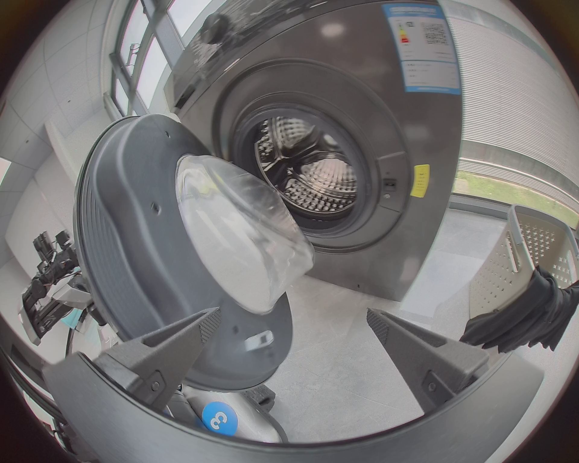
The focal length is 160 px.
closer one (the point at (x=254, y=162), the point at (x=360, y=147)):
point at (x=360, y=147)
the point at (x=334, y=257)/the point at (x=385, y=160) closer to camera:
point at (x=385, y=160)
distance the point at (x=214, y=119) to the point at (x=360, y=147) (centimetres):
30.2
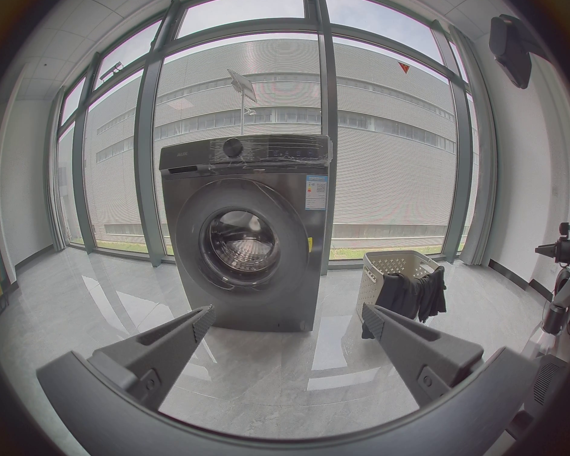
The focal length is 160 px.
closer one (the point at (x=352, y=147), the point at (x=272, y=372)):
point at (x=272, y=372)
the point at (x=278, y=202)/the point at (x=213, y=264) closer to camera:
point at (x=278, y=202)
distance the point at (x=225, y=219) to the point at (x=278, y=202) (centimetres):
22.4
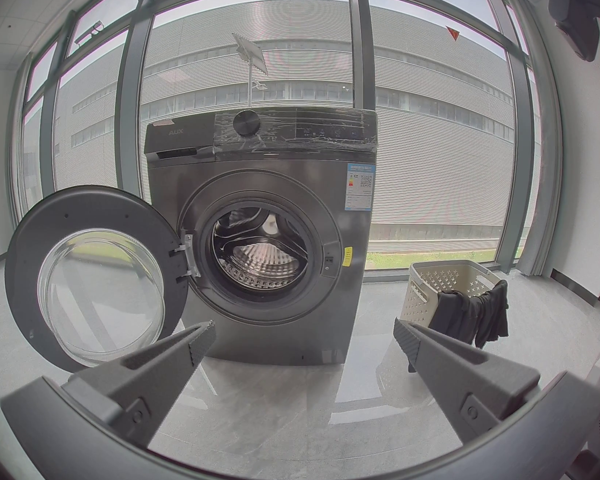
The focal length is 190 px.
closer one (the point at (x=310, y=264), the point at (x=459, y=162)):
point at (x=310, y=264)
the point at (x=318, y=111)/the point at (x=427, y=195) closer to camera:
point at (x=318, y=111)
distance the point at (x=198, y=195) to the point at (x=298, y=139) (centimetres):
27.1
